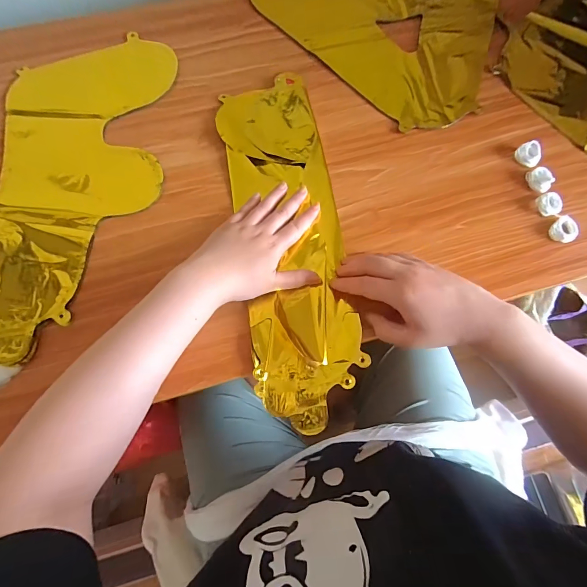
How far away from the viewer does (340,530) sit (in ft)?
0.844

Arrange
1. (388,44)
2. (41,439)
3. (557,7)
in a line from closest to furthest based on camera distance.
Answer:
(41,439) → (388,44) → (557,7)

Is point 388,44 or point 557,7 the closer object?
point 388,44

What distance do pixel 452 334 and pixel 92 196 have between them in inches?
16.72

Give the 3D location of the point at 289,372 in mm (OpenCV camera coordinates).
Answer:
(-4, 83, 358)

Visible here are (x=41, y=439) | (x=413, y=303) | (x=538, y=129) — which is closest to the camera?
(x=41, y=439)

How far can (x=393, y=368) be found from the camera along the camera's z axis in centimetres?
61.4

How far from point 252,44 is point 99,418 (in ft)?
1.691

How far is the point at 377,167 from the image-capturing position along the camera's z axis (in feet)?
1.431

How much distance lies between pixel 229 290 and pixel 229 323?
43 millimetres

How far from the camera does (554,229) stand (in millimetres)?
412

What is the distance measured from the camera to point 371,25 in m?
0.504

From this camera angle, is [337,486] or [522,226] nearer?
[337,486]

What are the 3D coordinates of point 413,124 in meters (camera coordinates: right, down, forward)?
(0.157, -0.221, 0.446)

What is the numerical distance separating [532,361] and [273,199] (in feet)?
1.045

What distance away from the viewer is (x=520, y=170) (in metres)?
0.437

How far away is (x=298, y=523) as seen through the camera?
0.281m

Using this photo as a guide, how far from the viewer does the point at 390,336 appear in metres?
0.348

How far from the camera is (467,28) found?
1.605 feet

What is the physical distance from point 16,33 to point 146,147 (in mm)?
303

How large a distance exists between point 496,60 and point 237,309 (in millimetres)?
504

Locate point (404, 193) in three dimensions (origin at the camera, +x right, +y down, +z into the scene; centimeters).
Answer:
(14.0, -12.6, 43.0)

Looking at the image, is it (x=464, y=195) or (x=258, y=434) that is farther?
(x=258, y=434)
